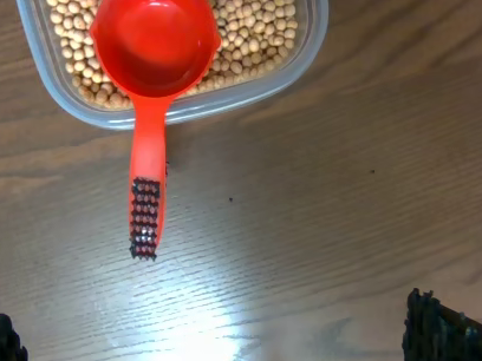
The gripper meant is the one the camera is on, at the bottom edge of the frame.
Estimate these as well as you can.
Query: Compute the displacement from the fingertips to the orange scoop in the end-effector frame. Answer in m.
Result: Left: 0.026 m / up: 0.068 m / forward: 0.162 m.
